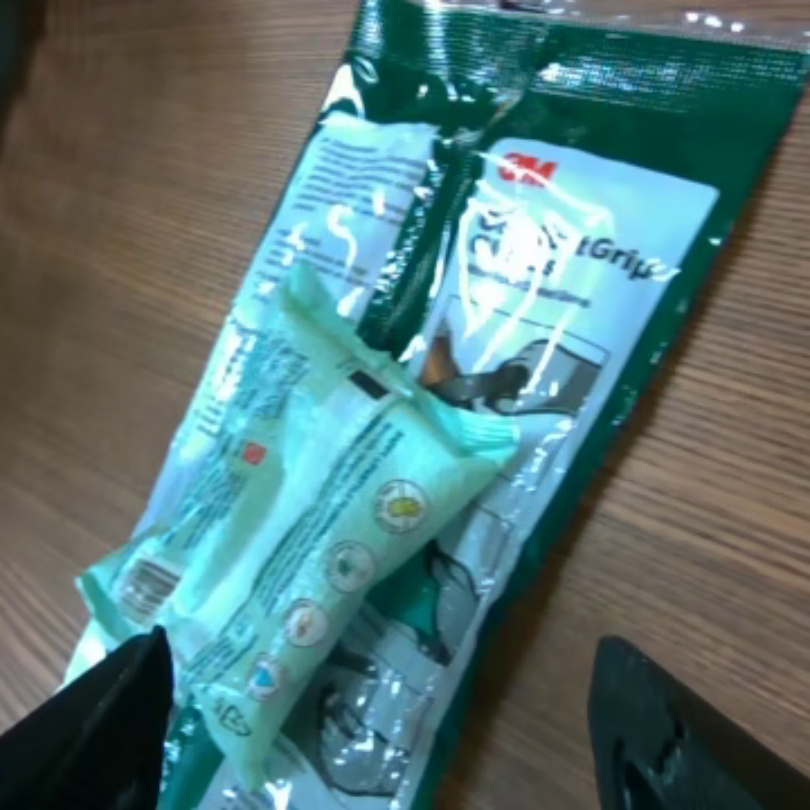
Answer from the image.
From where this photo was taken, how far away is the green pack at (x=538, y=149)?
195 mm
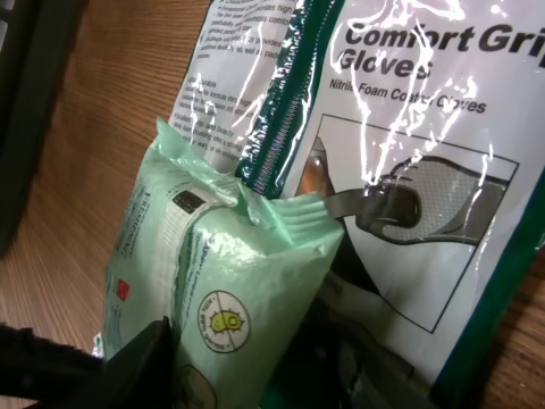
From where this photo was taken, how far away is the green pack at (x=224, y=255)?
80 mm
